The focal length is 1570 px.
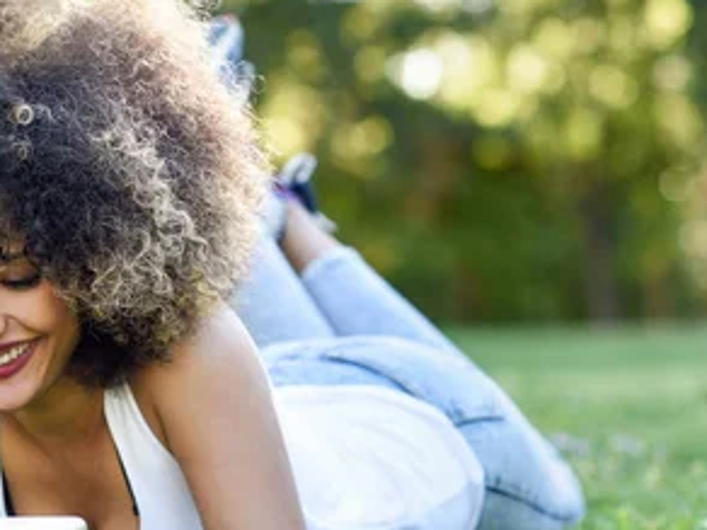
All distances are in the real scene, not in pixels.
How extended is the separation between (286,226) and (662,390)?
5407 mm

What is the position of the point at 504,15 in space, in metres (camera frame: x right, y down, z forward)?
(2.64, -4.37, 27.85)

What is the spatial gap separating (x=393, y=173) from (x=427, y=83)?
2266mm

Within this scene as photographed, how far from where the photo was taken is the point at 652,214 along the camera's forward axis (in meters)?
32.3

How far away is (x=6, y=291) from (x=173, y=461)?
0.52 meters

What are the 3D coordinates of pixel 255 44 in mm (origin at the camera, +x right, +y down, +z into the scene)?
(-1530, -3433, 24452)

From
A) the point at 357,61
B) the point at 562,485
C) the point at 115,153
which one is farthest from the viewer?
the point at 357,61

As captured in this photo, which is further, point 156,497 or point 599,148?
point 599,148

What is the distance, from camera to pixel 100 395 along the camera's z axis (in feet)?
10.1

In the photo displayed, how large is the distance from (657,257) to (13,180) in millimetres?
30661

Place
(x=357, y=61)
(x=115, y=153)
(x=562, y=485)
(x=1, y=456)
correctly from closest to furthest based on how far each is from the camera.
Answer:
(x=115, y=153) < (x=1, y=456) < (x=562, y=485) < (x=357, y=61)

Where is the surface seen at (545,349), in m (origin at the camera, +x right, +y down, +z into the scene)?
(2.00, 0.89, 16.53)

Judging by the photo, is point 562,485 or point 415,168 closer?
point 562,485

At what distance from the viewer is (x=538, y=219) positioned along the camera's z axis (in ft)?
107

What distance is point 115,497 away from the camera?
3.20 meters

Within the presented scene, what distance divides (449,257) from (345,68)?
708cm

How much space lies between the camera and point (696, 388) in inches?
384

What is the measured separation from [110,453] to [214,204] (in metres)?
0.58

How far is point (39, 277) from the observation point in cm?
277

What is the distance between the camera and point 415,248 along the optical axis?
30351 mm

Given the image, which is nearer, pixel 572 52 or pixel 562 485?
pixel 562 485

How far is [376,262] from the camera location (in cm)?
3084

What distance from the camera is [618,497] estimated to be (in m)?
5.16
